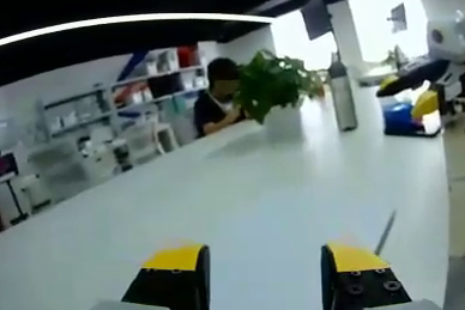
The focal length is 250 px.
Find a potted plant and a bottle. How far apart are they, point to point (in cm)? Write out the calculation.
Potted plant: at (276, 84), depth ~ 85.3 cm
Bottle: at (337, 72), depth ~ 80.2 cm
Difference across the image ~ 20.6 cm
Depth difference = 85.3 - 80.2 = 5.1 cm
Straight-line distance = sqrt(difference across the image**2 + depth difference**2) = sqrt(20.6**2 + 5.1**2) = 21.2 cm
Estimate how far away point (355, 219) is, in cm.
34.5
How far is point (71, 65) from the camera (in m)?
3.841
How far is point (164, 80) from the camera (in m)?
4.322
